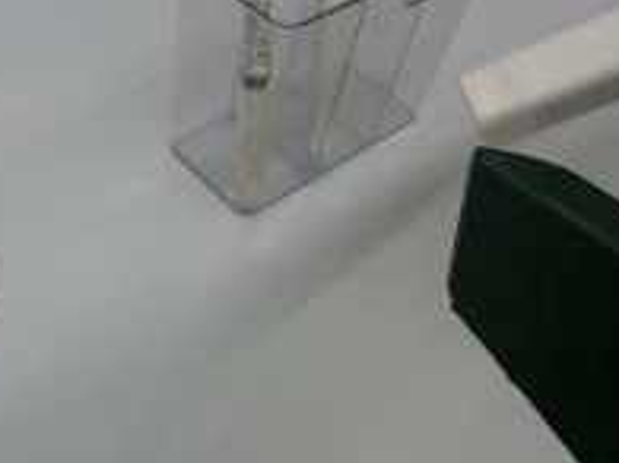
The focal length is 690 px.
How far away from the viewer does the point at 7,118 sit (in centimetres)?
32.7

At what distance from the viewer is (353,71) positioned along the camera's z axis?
11.51 inches

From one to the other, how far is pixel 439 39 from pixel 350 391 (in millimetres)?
171

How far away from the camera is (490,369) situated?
0.290m

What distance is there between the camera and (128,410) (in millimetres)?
244

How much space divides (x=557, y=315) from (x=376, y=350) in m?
0.192

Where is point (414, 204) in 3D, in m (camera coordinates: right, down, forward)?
(0.047, -0.013, 0.342)

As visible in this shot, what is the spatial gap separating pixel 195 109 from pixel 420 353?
0.139m

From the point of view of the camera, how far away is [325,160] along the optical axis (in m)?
0.333

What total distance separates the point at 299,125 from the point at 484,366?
120mm

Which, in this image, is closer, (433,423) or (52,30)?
(433,423)

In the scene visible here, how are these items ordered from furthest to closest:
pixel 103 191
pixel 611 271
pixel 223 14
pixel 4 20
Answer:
pixel 4 20 → pixel 103 191 → pixel 223 14 → pixel 611 271

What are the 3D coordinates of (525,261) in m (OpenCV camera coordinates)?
(0.028, 0.004, 0.101)

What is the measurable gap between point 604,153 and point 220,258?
216 millimetres

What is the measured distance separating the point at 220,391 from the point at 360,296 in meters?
0.076

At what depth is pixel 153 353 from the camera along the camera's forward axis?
0.857ft

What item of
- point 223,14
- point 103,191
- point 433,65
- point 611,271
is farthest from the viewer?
point 433,65

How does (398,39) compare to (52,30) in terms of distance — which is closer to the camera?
(398,39)

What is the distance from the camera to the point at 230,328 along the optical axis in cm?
27.6

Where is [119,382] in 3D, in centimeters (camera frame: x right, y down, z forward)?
(-7.1, 5.7, 25.0)

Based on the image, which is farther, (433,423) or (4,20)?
(4,20)

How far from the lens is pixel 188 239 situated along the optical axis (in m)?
0.302

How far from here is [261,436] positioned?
24.9 cm
